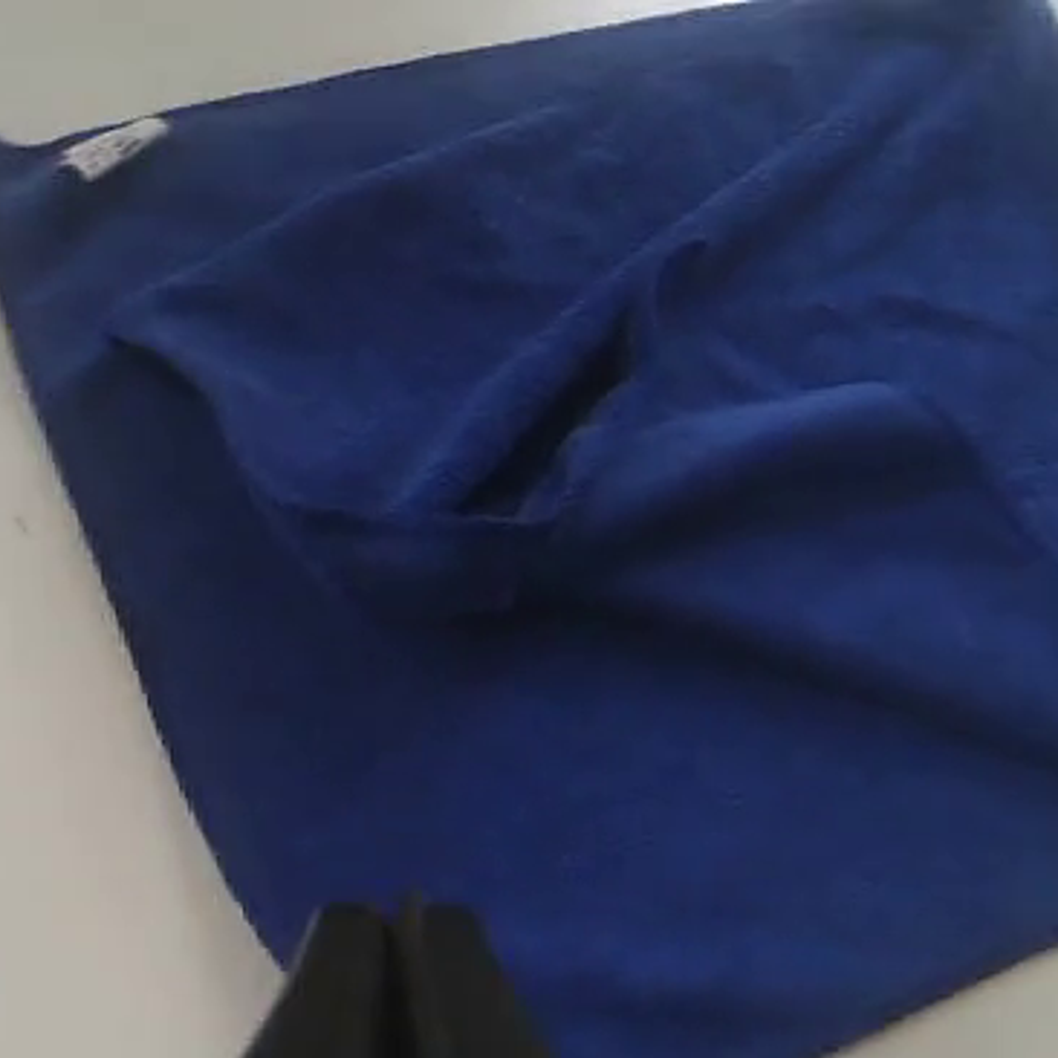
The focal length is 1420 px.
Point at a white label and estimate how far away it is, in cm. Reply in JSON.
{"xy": [96, 157], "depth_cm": 38.1}
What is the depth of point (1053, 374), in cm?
40.6
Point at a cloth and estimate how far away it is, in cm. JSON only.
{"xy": [686, 475], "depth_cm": 36.1}
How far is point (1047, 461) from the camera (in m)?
0.394
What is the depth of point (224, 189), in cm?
38.5
